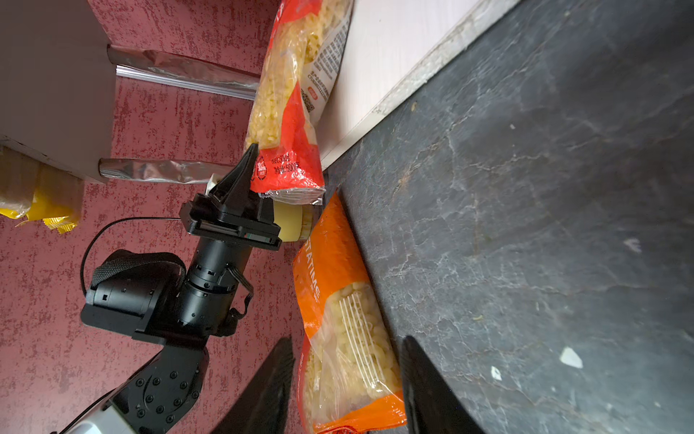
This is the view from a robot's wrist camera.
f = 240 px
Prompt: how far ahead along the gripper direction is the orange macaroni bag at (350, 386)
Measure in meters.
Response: Approximately 0.089 meters.

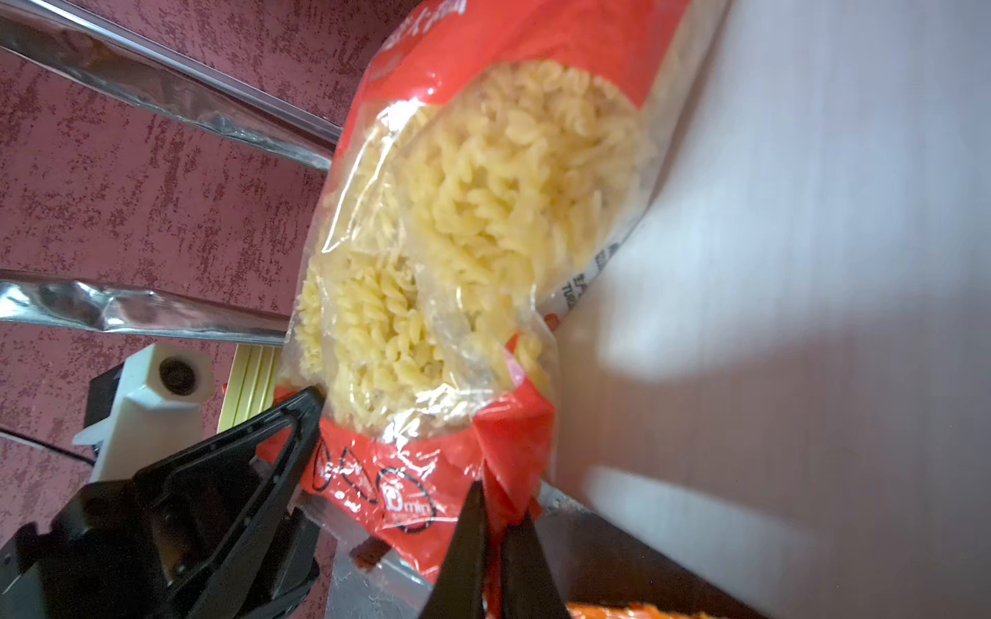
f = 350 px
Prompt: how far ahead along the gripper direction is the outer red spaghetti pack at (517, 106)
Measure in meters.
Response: Approximately 0.025 meters.

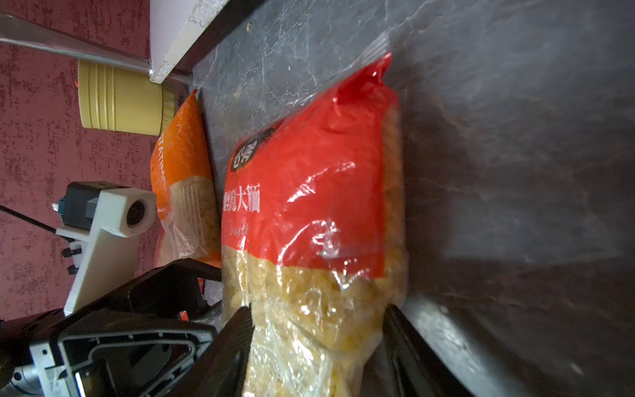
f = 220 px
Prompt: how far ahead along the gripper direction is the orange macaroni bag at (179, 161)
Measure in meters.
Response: Approximately 0.252 meters.

